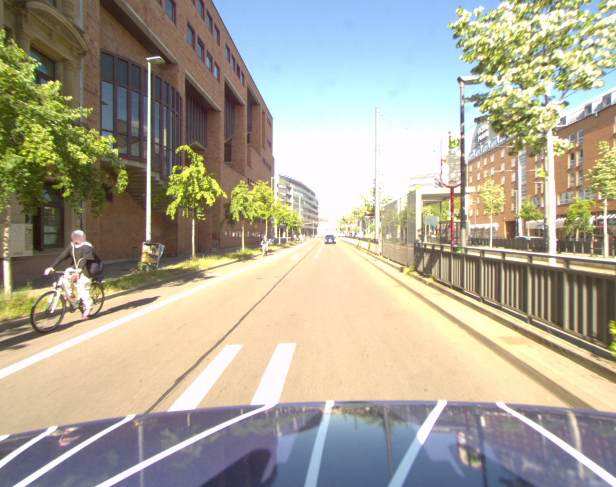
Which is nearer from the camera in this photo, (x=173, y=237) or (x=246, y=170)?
(x=173, y=237)

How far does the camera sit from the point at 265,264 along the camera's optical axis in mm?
19845

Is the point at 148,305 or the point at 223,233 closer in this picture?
the point at 148,305

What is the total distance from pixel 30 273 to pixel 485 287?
13647 mm

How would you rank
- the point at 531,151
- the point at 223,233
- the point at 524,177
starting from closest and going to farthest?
the point at 531,151 → the point at 223,233 → the point at 524,177

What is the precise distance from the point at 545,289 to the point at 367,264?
530 inches

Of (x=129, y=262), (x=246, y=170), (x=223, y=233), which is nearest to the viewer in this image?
(x=129, y=262)

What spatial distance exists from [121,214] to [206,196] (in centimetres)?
523

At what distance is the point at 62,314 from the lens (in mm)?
6564

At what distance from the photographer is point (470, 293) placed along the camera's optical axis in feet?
19.8

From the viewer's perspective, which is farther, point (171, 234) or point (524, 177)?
point (524, 177)

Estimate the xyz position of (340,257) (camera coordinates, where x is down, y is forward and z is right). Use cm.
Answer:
(95, 2277, 235)

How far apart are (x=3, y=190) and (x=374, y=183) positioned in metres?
21.5

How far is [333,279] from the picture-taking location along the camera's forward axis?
40.1 feet

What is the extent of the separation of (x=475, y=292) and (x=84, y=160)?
9.23 m

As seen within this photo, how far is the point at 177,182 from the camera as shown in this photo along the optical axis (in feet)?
54.4

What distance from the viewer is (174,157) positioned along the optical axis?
1893cm

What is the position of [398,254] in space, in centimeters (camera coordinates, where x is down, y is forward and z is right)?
(46, 1334, 375)

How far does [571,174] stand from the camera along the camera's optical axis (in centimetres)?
4497

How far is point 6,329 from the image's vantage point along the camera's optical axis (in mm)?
6638

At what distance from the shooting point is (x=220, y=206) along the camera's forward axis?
30.9m

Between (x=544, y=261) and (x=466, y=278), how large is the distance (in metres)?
14.3

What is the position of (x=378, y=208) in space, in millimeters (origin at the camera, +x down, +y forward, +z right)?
(-2325, 21470, 4708)
